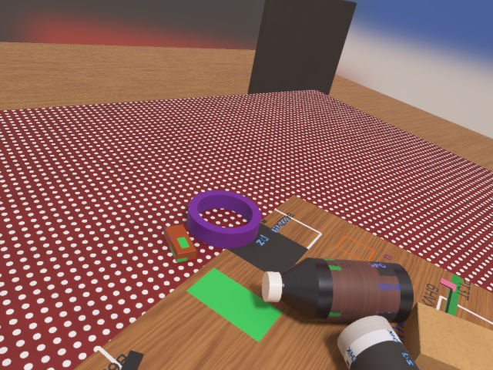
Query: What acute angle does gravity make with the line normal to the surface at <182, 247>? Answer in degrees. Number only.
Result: 0
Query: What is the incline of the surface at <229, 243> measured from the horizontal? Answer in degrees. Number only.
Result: 90
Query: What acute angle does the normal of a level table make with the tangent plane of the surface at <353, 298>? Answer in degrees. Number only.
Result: 32
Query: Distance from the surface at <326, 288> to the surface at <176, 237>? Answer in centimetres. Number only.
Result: 19.0
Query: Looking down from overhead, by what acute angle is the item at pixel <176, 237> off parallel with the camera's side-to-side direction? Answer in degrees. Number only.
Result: 63
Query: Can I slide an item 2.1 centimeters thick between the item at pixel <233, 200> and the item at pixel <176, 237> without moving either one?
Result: no
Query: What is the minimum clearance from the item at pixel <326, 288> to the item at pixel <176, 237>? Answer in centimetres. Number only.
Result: 8.9
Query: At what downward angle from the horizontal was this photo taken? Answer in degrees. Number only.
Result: 30
